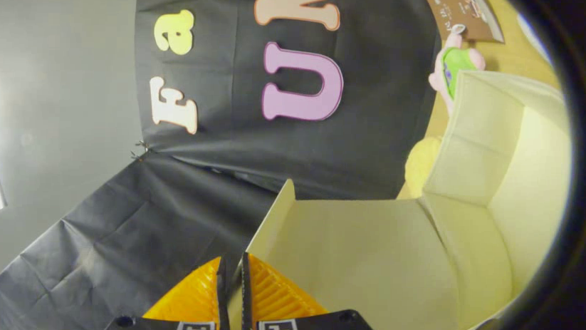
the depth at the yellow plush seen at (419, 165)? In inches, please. Approximately 19.1 inches.
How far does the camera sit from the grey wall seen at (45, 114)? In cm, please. 63.9 centimeters.
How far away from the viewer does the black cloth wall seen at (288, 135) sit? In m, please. It's 0.957 meters away.
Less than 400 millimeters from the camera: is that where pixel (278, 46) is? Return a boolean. False
